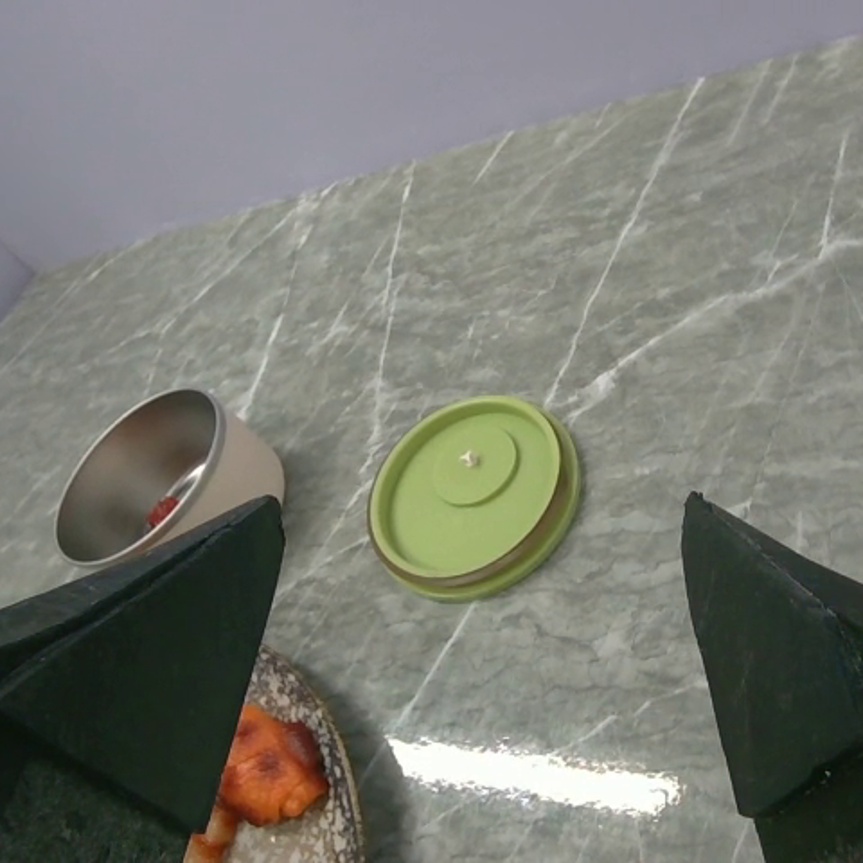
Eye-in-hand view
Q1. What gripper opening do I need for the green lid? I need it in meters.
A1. about 0.11 meters

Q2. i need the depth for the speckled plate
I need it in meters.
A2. about 0.28 meters

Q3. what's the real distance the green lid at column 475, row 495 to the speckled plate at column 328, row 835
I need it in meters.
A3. about 0.16 meters

